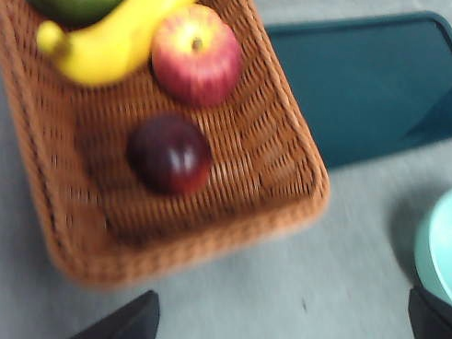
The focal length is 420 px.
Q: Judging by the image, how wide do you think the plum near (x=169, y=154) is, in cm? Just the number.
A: 5.4
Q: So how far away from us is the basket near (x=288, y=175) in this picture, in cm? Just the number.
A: 34.2
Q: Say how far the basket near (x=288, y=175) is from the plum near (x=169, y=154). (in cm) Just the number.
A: 9.9
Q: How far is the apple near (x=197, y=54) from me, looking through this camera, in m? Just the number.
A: 0.313
